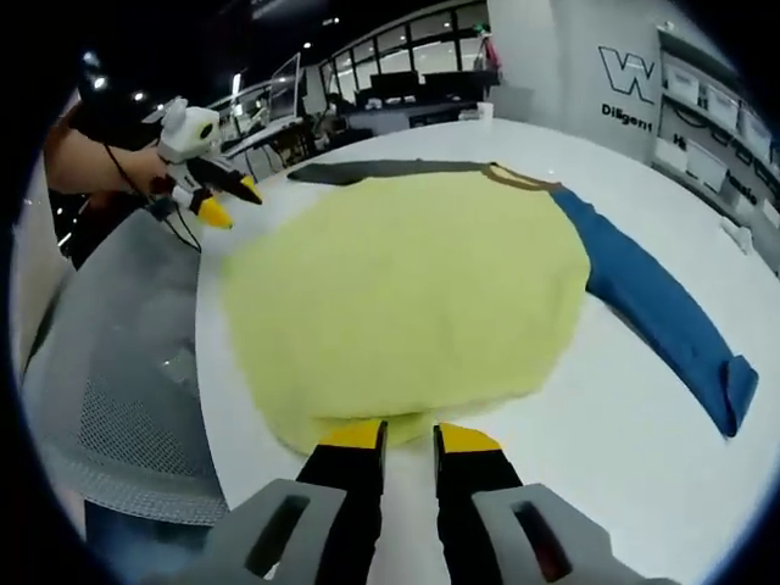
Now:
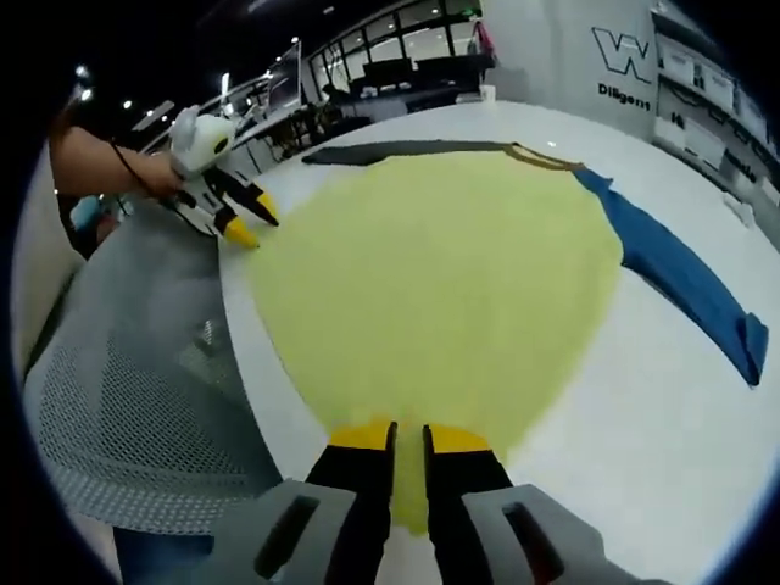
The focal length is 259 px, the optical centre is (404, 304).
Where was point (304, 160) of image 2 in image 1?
[289, 176]
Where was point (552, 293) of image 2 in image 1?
[495, 326]
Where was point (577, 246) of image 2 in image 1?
[536, 275]
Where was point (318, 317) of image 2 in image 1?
[268, 336]
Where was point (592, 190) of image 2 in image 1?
[567, 211]
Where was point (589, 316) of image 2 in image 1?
[533, 354]
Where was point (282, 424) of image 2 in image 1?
[226, 430]
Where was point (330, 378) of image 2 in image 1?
[268, 394]
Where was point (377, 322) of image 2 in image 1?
[314, 346]
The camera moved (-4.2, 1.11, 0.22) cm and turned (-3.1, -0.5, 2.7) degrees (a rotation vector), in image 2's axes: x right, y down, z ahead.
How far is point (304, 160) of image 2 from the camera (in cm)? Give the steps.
Same point in image 1: (289, 176)
Lens distortion: too large to triangulate
Depth ≈ 48.4 cm
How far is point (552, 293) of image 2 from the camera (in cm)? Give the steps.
Same point in image 1: (495, 326)
Lens distortion: too large to triangulate
Depth ≈ 16.0 cm
